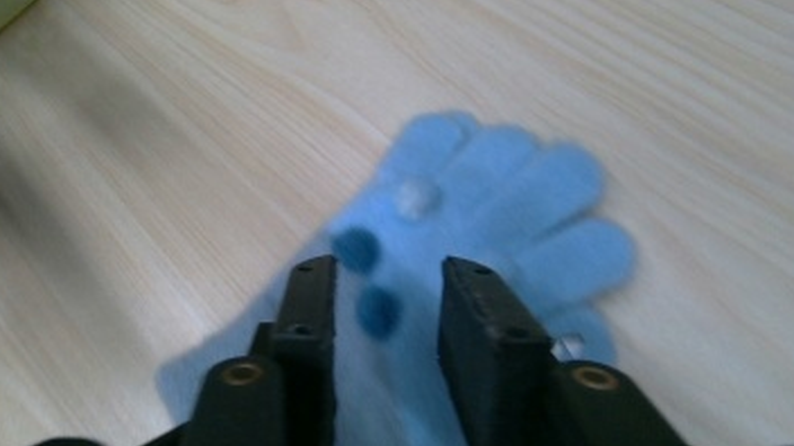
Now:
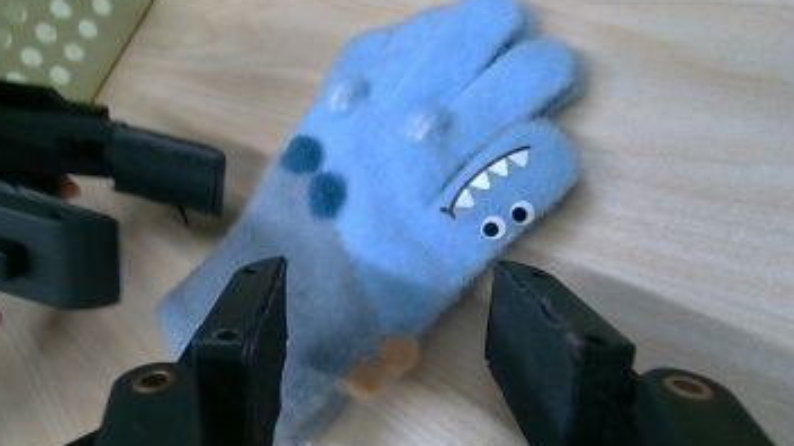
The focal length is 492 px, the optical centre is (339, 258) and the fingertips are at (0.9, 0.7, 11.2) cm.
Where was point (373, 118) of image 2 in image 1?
[442, 239]
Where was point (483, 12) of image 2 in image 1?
[571, 175]
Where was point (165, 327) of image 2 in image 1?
[165, 392]
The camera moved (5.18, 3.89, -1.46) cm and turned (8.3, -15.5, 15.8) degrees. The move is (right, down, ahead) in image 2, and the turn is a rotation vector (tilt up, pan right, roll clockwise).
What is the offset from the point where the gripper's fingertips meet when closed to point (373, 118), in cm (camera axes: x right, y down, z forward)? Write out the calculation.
Match in image 1: (442, 239)
Lens distortion: small
Without the rotation = (442, 239) rotated by (-8.3, 15.5, -15.8) degrees = (592, 262)
Disparity in x = 592 − 373 = 219 px
Pixels from centre = 592 − 339 = 253 px
Depth = (focal length × move right − pixels from centre × move ahead) ÷ disparity = (492 × 5.18 − 253 × (-1.46)) ÷ 219 = (2548.56 − (-369.38)) ÷ 219 = 2917.94 ÷ 219 = 13.3 cm
Right of the camera = (x − centre x) × depth ÷ focal length = (373 − 339) × 13.3 ÷ 492 = 0.9 cm
Down from the camera = (y − centre y) × depth ÷ focal length = (118 − 258) × 13.3 ÷ 492 = -3.8 cm
From the fingertips = (right, down, depth) − fingertips = (0.9, -3.8, 13.3) − (0.9, 0.7, 11.2) = (0.0, -4.5, 2.1) cm
Would the fingertips close on that exact spot? no
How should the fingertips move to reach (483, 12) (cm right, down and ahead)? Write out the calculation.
Match in image 1: (571, 175)
Lens distortion: small
Without the rotation = (571, 175) rotated by (-8.3, 15.5, -15.8) degrees = (723, 149)
Disparity in x = 723 − 483 = 240 px
Pixels from centre = 723 − 339 = 384 px
Depth = (focal length × move right − pixels from centre × move ahead) ÷ disparity = (492 × 5.18 − 384 × (-1.46)) ÷ 240 = (2548.56 − (-560.64)) ÷ 240 = 3109.2 ÷ 240 = 13.0 cm
Right of the camera = (x − centre x) × depth ÷ focal length = (483 − 339) × 13.0 ÷ 492 = 3.8 cm
Down from the camera = (y − centre y) × depth ÷ focal length = (12 − 258) × 13.0 ÷ 492 = -6.5 cm
From the fingertips = (right, down, depth) − fingertips = (3.8, -6.5, 13.0) − (0.9, 0.7, 11.2) = (2.9, -7.2, 1.8) cm
Would the fingertips close on that exact spot? no
